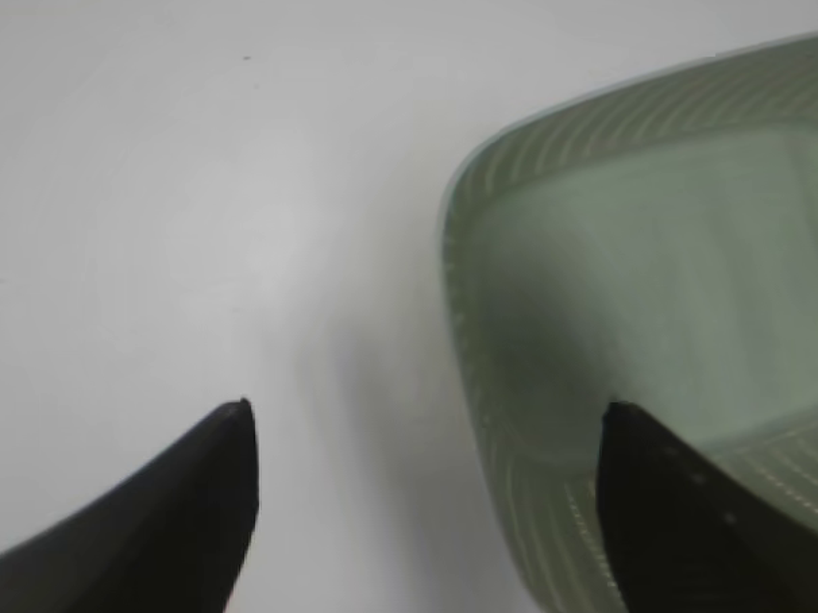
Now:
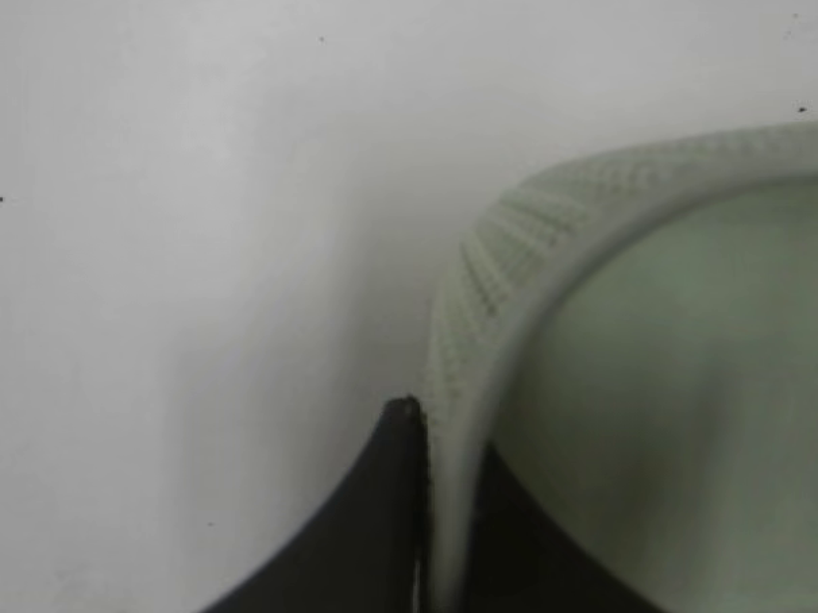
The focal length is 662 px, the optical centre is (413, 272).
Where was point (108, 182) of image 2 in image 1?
out of view
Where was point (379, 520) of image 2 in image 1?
on the gripper
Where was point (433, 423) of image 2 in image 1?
on the gripper
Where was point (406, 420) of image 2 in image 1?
on the gripper
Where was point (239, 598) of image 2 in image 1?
on the gripper
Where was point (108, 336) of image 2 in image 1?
out of view
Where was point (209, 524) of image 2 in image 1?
out of view
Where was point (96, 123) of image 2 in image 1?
out of view
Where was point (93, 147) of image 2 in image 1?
out of view
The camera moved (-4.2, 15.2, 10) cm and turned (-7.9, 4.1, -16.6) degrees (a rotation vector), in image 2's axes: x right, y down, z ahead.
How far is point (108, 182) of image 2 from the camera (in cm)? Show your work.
In image 1: out of view, so can't triangulate
Estimated depth ≈ 18.5 cm
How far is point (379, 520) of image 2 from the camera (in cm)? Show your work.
In image 1: it moves with the camera, so can't triangulate
Estimated depth ≈ 8.0 cm
